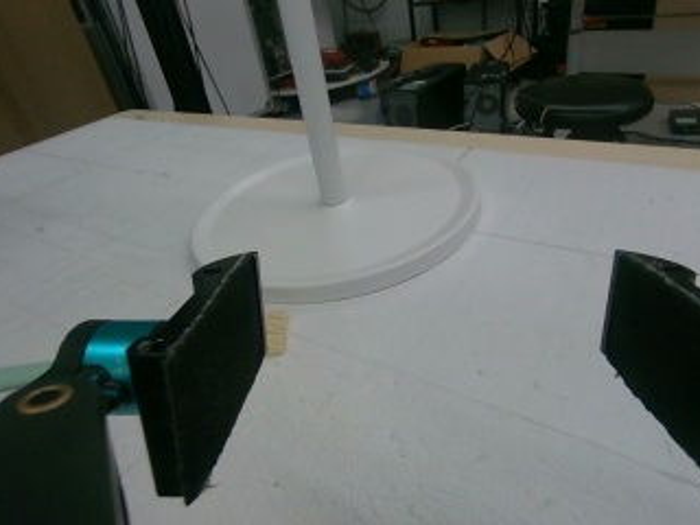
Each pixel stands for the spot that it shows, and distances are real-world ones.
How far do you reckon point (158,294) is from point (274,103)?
9.2 ft

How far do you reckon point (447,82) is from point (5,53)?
5.1 ft

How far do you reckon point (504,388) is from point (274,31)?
11.0 ft

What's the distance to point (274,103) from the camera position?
9.6 ft

